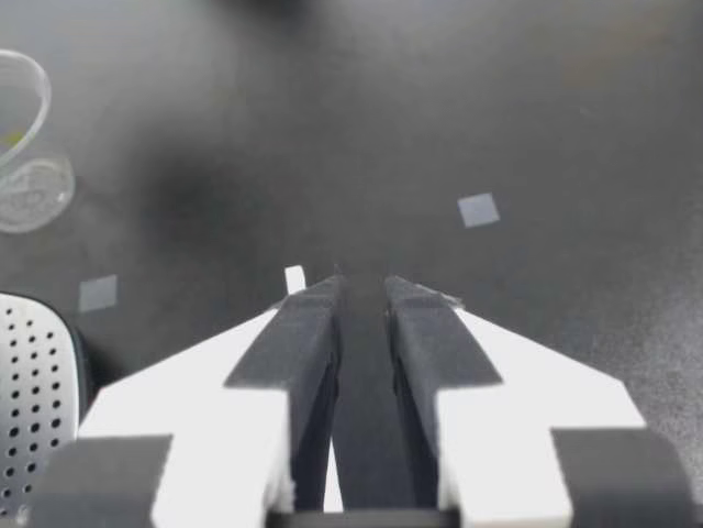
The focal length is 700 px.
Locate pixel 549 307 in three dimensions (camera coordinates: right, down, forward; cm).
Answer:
(8.7, 2.3, 34.5)

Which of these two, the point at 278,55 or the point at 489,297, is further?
the point at 278,55

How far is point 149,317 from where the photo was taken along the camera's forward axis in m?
0.36

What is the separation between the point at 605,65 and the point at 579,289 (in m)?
0.15

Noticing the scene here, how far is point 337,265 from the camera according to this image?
365mm

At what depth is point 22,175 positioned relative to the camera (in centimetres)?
36.1

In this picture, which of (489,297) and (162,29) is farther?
(162,29)

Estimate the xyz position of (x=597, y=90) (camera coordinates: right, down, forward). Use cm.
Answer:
(13.0, -9.9, 40.8)

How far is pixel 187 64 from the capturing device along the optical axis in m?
0.45

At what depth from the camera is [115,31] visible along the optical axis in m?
0.47

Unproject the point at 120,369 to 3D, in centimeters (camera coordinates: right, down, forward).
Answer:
(-12.6, 5.4, 34.8)

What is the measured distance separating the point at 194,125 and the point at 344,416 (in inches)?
7.95

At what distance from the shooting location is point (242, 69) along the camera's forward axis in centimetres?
43.8

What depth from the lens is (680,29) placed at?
425mm

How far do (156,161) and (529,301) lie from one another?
22.7 centimetres

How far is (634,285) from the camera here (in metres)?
0.35

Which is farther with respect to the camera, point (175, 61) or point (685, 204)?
point (175, 61)

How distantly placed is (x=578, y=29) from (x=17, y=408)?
1.228 feet

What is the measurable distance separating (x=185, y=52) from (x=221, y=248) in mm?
152

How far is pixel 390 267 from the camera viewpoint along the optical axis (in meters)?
0.36

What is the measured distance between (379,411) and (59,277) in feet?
0.62
